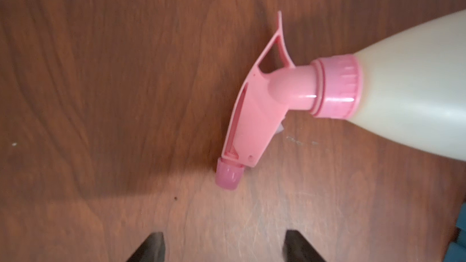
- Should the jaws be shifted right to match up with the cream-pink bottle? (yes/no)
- Yes
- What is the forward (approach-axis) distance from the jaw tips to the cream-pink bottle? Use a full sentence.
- Moving straight along its axis, the tool tip reaches the level of the cream-pink bottle after 20 mm.
